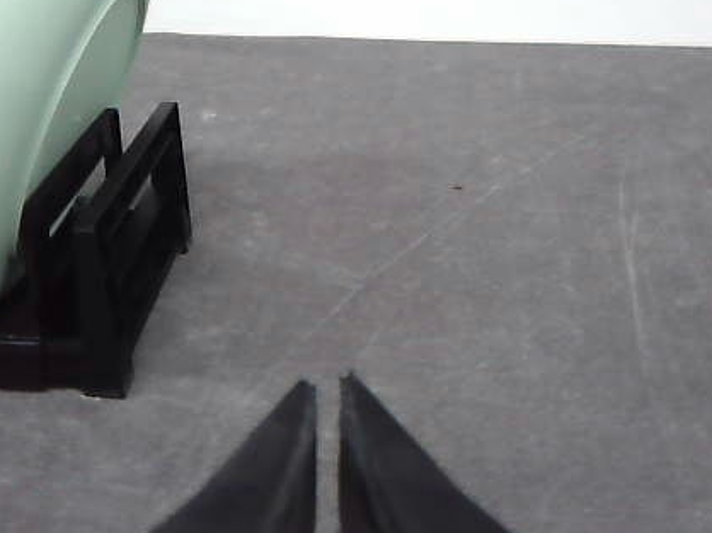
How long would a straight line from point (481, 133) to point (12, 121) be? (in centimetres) around 35.4 centimetres
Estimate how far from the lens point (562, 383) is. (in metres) around 0.318 metres
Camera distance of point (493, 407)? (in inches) around 12.0 inches
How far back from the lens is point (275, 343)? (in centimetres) around 33.3 centimetres
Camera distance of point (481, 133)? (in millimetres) around 523 millimetres
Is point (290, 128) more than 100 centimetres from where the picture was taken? no
